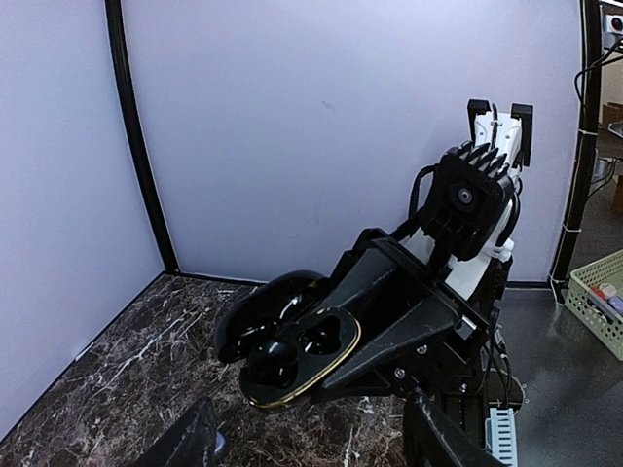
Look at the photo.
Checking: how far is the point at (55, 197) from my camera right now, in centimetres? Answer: 56.8cm
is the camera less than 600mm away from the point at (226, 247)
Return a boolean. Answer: false
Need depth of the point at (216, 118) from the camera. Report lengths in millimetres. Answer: 696mm
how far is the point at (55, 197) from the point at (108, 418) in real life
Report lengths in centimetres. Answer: 45.3cm
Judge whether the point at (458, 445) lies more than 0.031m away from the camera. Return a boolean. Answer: true
